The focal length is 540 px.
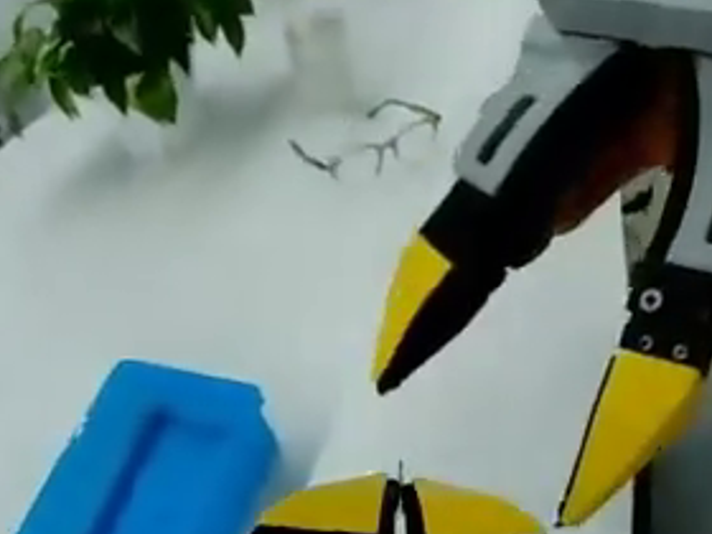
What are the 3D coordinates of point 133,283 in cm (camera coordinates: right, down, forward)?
(-22.3, 2.0, 50.7)

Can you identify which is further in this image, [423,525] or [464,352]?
[464,352]

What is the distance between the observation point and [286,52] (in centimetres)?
97.8

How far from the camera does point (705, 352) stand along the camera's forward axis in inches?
3.65

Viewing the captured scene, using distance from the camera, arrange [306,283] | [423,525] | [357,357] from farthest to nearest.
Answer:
[306,283]
[357,357]
[423,525]

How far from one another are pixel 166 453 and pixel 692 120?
1.186 feet

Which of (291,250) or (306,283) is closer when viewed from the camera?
(306,283)

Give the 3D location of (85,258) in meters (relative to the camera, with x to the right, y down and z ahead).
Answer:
(-0.309, -0.004, 0.559)

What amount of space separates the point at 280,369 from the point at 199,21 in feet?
1.463

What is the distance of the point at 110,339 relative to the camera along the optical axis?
0.451 m

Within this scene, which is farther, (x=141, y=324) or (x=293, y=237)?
(x=293, y=237)

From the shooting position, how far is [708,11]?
0.094 meters

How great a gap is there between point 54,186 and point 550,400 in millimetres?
739

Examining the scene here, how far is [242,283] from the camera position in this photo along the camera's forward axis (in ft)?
1.557

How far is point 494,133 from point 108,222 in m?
0.567

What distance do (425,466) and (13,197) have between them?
772 millimetres

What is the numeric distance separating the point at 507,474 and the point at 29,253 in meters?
0.605

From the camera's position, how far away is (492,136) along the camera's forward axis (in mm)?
160

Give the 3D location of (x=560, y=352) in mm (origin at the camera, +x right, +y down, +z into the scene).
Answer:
(140, 61, 350)

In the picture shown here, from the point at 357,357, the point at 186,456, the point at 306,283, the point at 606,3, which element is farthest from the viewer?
the point at 306,283

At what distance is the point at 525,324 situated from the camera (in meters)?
0.376

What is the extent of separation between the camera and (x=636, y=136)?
0.493 feet

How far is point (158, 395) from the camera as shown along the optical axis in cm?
36.8
